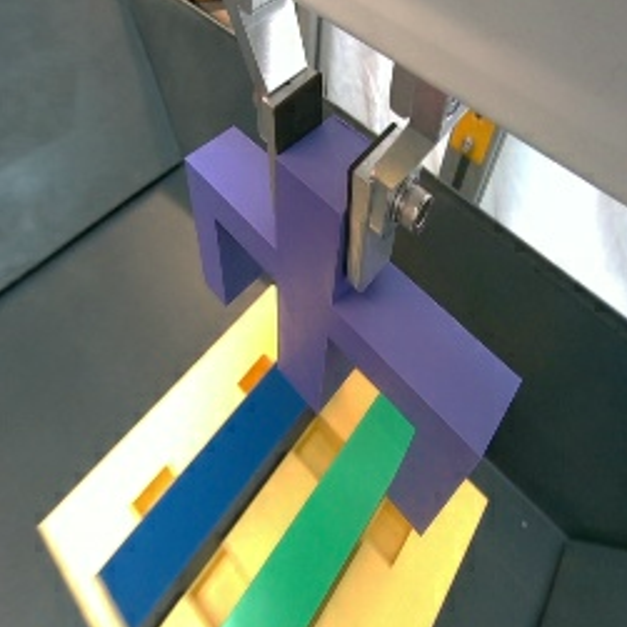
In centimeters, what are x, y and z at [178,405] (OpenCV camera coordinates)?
(-10.9, 5.6, 31.3)

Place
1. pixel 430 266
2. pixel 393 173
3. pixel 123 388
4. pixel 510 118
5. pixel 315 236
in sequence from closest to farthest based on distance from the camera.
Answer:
pixel 510 118 → pixel 393 173 → pixel 315 236 → pixel 430 266 → pixel 123 388

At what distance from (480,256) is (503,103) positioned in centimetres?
26.6

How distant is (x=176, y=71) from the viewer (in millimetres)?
464

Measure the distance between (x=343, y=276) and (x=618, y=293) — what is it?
30.4 cm

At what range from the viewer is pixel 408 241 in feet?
1.158

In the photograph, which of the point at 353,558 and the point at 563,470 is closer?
the point at 353,558

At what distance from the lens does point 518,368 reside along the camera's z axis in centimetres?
32.7

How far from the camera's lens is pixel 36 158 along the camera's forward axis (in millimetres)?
428

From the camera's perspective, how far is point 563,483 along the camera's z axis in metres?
0.331

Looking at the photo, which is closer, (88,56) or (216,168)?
(216,168)

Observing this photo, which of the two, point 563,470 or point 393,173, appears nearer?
point 393,173

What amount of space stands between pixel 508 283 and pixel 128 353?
35.4 cm

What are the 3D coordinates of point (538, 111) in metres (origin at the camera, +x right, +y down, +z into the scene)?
(0.038, -0.026, 0.065)

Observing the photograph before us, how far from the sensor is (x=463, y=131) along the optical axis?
0.336m

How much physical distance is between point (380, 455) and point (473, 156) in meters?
0.212

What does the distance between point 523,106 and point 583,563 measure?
1.173ft

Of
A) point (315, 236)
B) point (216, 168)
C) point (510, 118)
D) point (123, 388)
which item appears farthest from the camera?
point (123, 388)

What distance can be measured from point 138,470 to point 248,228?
0.193 metres

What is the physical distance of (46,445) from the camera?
0.342m

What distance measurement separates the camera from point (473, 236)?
31.3cm

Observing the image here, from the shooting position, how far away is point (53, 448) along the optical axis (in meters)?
0.341

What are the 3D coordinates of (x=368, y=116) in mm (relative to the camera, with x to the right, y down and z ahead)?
(68, -183, 480)
